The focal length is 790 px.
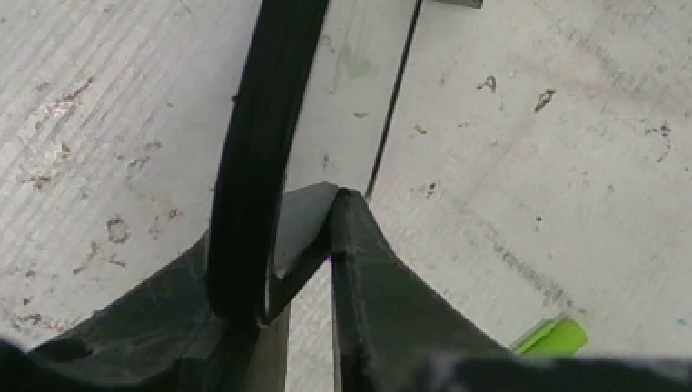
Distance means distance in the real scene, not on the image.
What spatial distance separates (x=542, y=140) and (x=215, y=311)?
23.1cm

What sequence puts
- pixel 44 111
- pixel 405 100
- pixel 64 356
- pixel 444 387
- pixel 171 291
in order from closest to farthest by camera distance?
pixel 444 387 → pixel 64 356 → pixel 171 291 → pixel 44 111 → pixel 405 100

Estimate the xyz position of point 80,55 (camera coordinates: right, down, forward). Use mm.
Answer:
(-89, -47, 258)

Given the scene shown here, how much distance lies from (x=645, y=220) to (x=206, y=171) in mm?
173

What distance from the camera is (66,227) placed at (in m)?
0.264

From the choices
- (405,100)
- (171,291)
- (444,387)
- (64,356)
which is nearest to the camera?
(444,387)

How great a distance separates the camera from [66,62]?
10.13 inches

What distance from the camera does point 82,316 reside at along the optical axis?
26.9 centimetres

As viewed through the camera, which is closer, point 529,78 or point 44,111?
point 44,111

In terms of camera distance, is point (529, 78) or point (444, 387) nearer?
point (444, 387)

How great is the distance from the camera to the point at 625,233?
313 millimetres

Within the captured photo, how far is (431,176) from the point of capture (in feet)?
0.956

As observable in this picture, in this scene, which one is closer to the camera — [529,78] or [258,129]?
[258,129]

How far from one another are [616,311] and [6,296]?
0.741 feet

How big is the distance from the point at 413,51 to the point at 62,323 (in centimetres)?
15.4

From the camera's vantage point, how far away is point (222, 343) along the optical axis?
0.270 feet

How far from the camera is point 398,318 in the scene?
87mm

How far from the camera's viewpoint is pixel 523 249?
0.303 m

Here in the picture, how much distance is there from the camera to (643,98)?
0.308 meters

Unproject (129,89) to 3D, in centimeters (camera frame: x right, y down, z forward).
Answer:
(-7.3, -3.6, 26.3)

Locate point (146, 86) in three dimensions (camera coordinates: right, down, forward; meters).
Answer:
(-0.068, -0.037, 0.264)

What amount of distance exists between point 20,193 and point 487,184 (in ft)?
0.542

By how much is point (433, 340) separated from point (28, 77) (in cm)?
21.5
